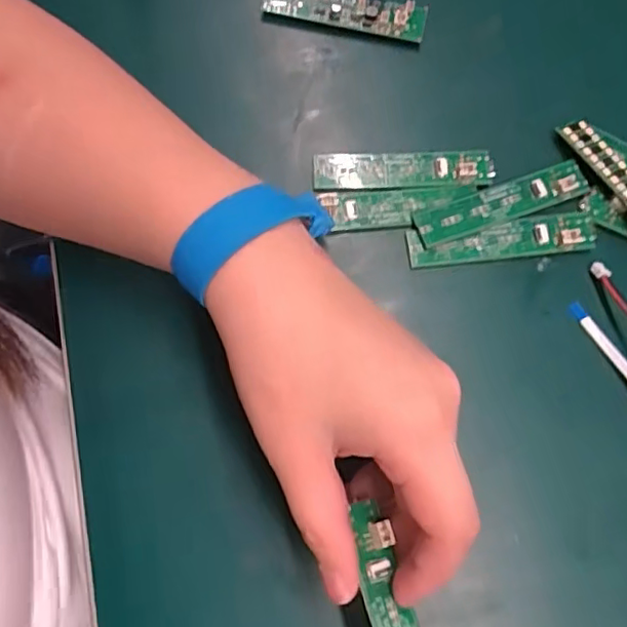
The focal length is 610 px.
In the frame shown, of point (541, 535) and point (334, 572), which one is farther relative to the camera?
point (541, 535)

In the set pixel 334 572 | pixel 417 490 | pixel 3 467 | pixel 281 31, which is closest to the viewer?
pixel 417 490

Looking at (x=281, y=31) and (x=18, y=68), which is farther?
(x=281, y=31)

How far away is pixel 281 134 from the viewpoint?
0.299 metres

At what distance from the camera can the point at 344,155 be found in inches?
11.31

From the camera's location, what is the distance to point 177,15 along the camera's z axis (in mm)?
328

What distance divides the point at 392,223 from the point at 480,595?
15.8 centimetres

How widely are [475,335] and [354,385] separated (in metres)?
0.104

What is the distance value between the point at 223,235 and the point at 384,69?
0.141 meters

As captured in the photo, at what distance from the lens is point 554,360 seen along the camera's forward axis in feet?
0.919

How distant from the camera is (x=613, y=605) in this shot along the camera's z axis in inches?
10.13

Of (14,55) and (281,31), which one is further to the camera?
(281,31)

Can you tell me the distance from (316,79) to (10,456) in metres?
0.227

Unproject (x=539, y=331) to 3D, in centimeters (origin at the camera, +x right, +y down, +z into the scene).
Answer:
(9.9, 0.7, 28.1)

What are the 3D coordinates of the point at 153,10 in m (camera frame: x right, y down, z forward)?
(-0.092, -0.174, 0.332)

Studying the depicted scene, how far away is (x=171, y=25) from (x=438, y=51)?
0.150 metres

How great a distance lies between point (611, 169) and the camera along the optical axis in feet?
0.933

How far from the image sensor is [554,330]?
0.282 m

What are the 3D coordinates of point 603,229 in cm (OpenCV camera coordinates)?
(13.1, -3.9, 28.5)

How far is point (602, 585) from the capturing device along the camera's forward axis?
25.8 cm

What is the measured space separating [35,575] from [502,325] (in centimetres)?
23.6

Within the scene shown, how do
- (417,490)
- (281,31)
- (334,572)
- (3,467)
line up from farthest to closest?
1. (281,31)
2. (3,467)
3. (334,572)
4. (417,490)

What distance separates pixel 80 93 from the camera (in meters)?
0.232
